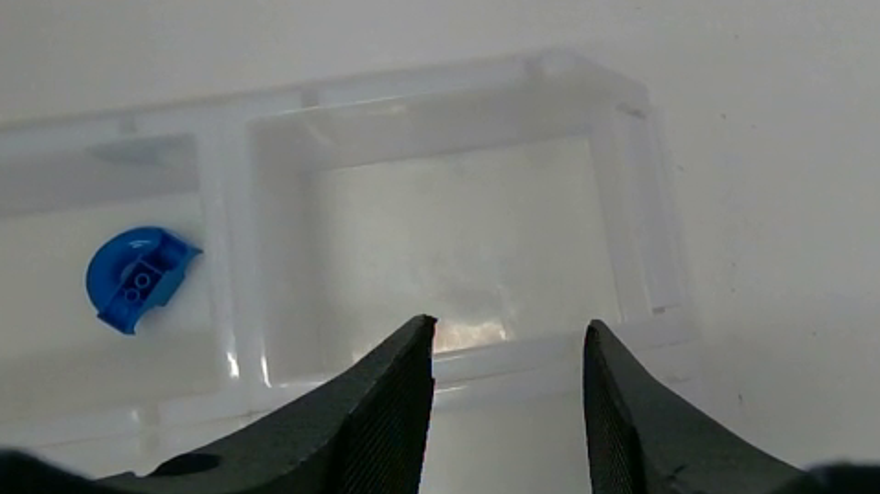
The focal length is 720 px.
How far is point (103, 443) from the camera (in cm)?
25.5
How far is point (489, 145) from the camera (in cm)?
35.6
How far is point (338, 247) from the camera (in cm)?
34.7
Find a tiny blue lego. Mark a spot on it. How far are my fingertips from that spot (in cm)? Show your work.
Where the fingertips would meet: pixel (505, 330), depth ≈ 14.9 cm
Tiny blue lego: pixel (138, 269), depth ≈ 32.4 cm
Ahead = object depth - fingertip depth = 32.4 - 14.9 = 17.5 cm
Right of the fingertips ≈ -17.3 cm
Down from the fingertips ≈ -0.7 cm
Distance = √(ahead² + right² + down²) = √(17.5² + (-17.3)² + (-0.7)²) = 24.6 cm
